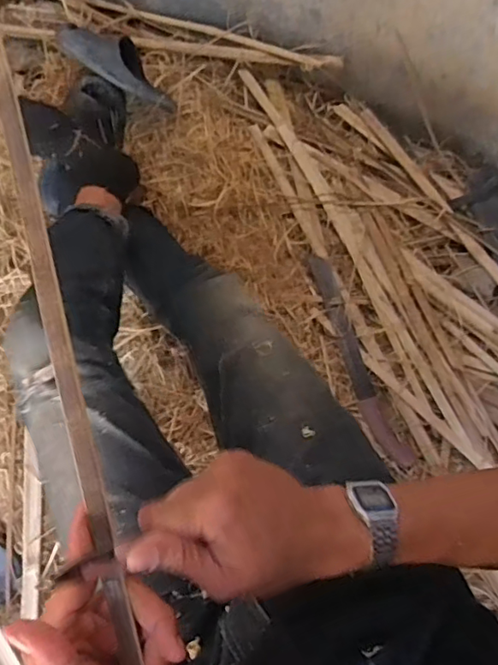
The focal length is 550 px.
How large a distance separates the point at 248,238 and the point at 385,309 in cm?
28.5

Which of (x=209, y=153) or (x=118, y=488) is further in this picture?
(x=209, y=153)

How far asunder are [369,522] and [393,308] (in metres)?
0.696

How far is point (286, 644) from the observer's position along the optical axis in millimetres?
424

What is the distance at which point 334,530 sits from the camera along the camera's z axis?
35.9 centimetres

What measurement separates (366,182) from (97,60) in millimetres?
560

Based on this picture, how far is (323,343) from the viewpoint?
39.07 inches

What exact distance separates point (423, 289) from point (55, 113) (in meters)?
0.737

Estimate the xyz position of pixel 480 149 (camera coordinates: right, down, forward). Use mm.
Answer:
(464, -365, 1126)

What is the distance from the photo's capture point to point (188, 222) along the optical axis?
105.3cm

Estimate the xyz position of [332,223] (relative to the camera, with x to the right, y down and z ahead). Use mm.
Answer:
(160, -209, 1072)

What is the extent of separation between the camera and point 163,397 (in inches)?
37.63

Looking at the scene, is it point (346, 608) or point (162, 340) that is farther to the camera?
point (162, 340)

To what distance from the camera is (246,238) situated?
104.6 cm

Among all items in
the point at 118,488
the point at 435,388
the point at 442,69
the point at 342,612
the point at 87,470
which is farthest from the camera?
the point at 442,69

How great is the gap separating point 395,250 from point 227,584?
84.9 cm

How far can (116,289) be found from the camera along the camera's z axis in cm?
80.3

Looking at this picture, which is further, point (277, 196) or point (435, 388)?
point (277, 196)

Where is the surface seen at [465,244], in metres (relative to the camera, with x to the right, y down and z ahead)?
(0.409, -0.166, 1.057)

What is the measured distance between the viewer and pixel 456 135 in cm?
112.6

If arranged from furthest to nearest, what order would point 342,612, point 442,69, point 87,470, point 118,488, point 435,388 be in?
1. point 442,69
2. point 435,388
3. point 118,488
4. point 342,612
5. point 87,470

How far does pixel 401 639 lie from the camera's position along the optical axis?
0.423 metres

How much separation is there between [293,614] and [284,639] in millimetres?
20
